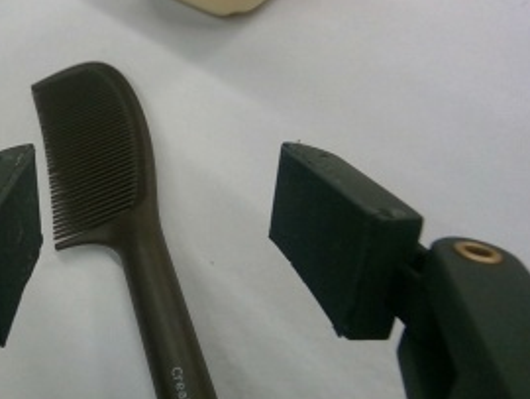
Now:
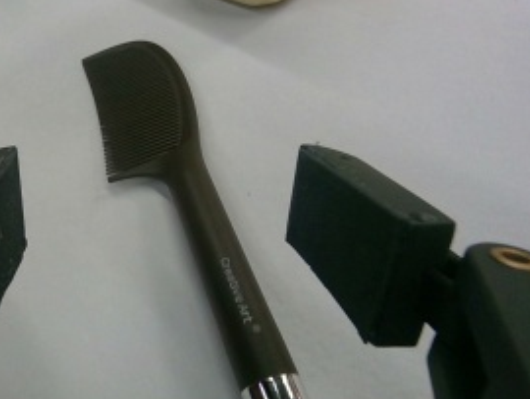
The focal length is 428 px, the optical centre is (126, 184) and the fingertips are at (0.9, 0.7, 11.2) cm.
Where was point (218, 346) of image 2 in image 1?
out of view
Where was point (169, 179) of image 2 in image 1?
[121, 247]
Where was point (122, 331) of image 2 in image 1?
out of view
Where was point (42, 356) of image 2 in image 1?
out of view
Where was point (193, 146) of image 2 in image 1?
[149, 208]
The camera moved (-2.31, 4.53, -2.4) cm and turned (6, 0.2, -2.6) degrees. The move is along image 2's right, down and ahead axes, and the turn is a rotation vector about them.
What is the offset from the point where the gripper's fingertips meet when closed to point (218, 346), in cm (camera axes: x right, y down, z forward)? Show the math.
Match in image 1: out of view, so can't triangulate
Depth ~ 15.2 cm
Right of the camera = (x - centre x) * depth / focal length = (218 - 126) * 15.2 / 428 = 3.3 cm
Down from the camera = (y - centre y) * depth / focal length = (346 - 184) * 15.2 / 428 = 5.8 cm
From the fingertips = (right, down, depth) - fingertips = (3.3, 5.8, 15.2) - (0.9, 0.7, 11.2) = (2.4, 5.1, 4.0) cm
Between the fingers? no
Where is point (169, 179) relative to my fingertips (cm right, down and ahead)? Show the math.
Match in image 1: (121, 247)
Lens distortion: small
With the camera's turn undone = (121, 247) rotated by (-6, -0.2, 2.6) degrees = (115, 293)
Disparity in y = 293 - 179 = 114 px
Pixels from centre = 293 - 184 = 109 px
Depth = (focal length * move down - pixels from centre * move ahead) / disparity = (428 * 4.53 - 109 * (-2.4)) / 114 = (1938.84 - (-261.6)) / 114 = 2200.44 / 114 = 19.3 cm
Right of the camera = (x - centre x) * depth / focal length = (169 - 126) * 19.3 / 428 = 1.9 cm
Down from the camera = (y - centre y) * depth / focal length = (179 - 184) * 19.3 / 428 = -0.2 cm
From the fingertips = (right, down, depth) - fingertips = (1.9, -0.2, 19.3) - (0.9, 0.7, 11.2) = (1.0, -0.9, 8.1) cm
Between the fingers? no
